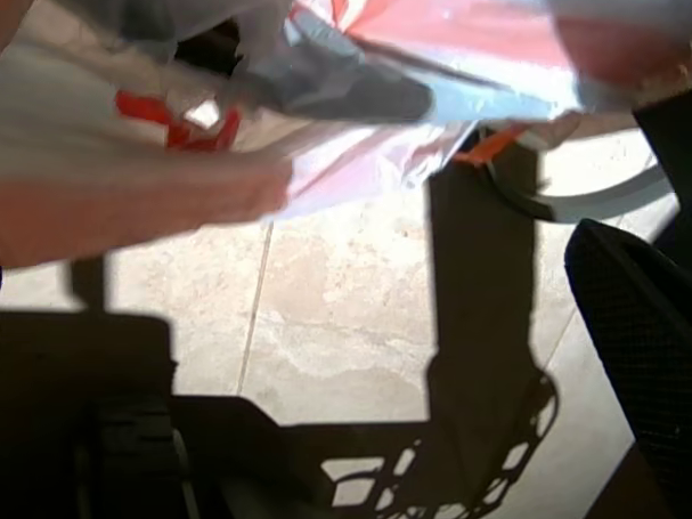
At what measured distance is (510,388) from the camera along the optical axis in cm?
73.9

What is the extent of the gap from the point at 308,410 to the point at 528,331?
210mm

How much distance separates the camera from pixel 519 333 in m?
0.698

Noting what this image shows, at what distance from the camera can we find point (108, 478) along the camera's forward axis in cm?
46.8

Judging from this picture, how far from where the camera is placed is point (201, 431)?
2.045ft

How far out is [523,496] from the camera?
2.847 ft

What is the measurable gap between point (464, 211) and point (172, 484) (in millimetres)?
296

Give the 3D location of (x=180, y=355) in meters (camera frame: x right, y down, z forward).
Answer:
(-0.130, 0.075, 0.568)

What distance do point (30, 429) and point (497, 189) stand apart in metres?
0.404

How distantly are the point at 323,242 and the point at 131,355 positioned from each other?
0.554 ft

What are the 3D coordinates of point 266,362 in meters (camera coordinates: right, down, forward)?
(-0.067, 0.084, 0.604)

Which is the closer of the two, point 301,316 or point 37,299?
point 37,299

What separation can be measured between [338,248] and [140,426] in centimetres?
19.4

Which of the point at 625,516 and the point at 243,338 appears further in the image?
the point at 625,516

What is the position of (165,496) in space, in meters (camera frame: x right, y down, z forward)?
(-0.122, 0.160, 0.483)

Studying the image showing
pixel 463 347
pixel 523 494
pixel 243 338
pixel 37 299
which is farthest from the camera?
pixel 523 494

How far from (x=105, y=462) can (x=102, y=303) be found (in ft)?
0.368

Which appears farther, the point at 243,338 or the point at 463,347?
the point at 463,347

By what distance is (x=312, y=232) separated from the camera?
54.7 cm

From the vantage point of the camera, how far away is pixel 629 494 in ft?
3.104

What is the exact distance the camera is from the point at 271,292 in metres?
0.564

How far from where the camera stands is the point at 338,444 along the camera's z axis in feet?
2.286

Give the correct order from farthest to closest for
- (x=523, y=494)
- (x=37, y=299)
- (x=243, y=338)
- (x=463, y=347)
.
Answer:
(x=523, y=494) → (x=463, y=347) → (x=243, y=338) → (x=37, y=299)
